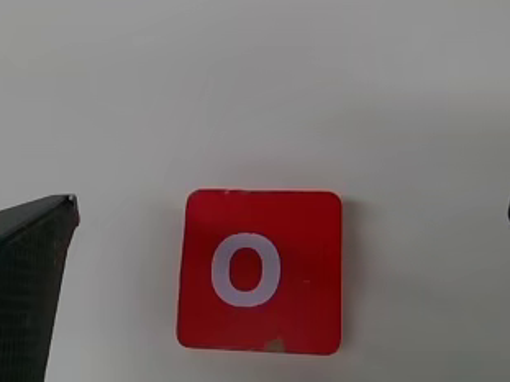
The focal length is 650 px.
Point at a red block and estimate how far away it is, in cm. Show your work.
Location: (261, 286)
Opposite edges: (181, 267), (340, 274)
Size in the image = √((340 − 181)² + (274 − 267)²) = 159 px
True size ≈ 2.9 cm
Depth = focal length × true size ÷ size in the image = 650 × 2.9 ÷ 159 = 11.9 cm
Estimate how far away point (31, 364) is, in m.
0.081
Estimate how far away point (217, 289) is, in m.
0.119
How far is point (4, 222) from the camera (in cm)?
8.3
